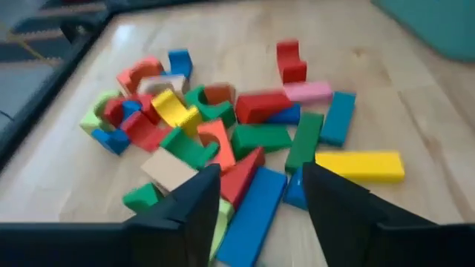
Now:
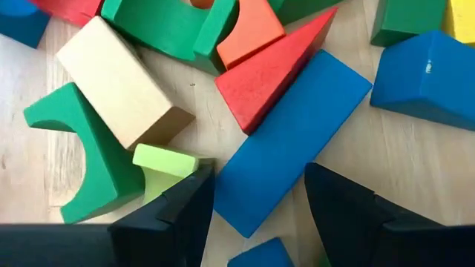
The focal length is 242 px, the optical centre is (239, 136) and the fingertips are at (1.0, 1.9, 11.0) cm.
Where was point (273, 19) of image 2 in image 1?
[232, 156]
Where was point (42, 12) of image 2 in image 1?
[129, 140]
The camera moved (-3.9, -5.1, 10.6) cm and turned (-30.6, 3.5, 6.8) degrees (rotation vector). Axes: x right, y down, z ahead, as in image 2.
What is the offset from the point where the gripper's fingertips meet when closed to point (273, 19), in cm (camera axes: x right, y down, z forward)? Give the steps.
In image 1: (232, 156)
Lens distortion: small
Without the rotation = (232, 156) rotated by (30.6, -3.5, -6.8) degrees = (210, 21)
Shift in x = 210 − 273 = -63 px
Pixels from centre = 210 − 239 = -29 px
Depth = (focal length × move right − pixels from centre × move ahead) / shift = (242 × (-3.9) − (-29) × 10.6) / (-63) = (-943.8 − (-307.4)) / (-63) = -636.4 / (-63) = 10.1 cm
Right of the camera = (x − centre x) × depth / focal length = (273 − 239) × 10.1 / 242 = 1.4 cm
Down from the camera = (y − centre y) × depth / focal length = (19 − 136) × 10.1 / 242 = -4.9 cm
Offset = (right, down, depth) − fingertips = (1.4, -4.9, 10.1) − (1.0, 1.9, 11.0) = (0.4, -6.8, -0.9) cm
Between the fingers? no
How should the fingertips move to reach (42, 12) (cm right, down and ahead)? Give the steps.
In image 1: (129, 140)
Lens distortion: small
Without the rotation = (129, 140) rotated by (30.6, -3.5, -6.8) degrees = (87, 14)
Shift in x = 87 − 42 = 45 px
Pixels from centre = 87 − 239 = -152 px
Depth = (focal length × move right − pixels from centre × move ahead) / shift = (242 × (-3.9) − (-152) × 10.6) / 45 = (-943.8 − (-1611.2)) / 45 = 667.4 / 45 = 14.8 cm
Right of the camera ≈ -12.2 cm
Down from the camera ≈ -7.7 cm
Offset = (right, down, depth) − fingertips = (-12.2, -7.7, 14.8) − (1.0, 1.9, 11.0) = (-13.2, -9.6, 3.8) cm
Between the fingers? no
